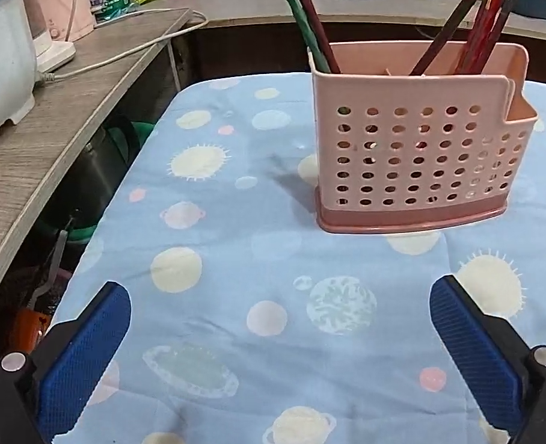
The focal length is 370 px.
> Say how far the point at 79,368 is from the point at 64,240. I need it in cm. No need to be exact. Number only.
50
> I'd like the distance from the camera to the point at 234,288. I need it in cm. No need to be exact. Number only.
29
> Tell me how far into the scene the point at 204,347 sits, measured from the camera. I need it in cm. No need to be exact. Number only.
26
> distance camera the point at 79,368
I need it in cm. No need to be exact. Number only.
8
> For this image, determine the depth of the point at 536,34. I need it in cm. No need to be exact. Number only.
57
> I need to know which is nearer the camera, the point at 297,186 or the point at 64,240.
point at 297,186
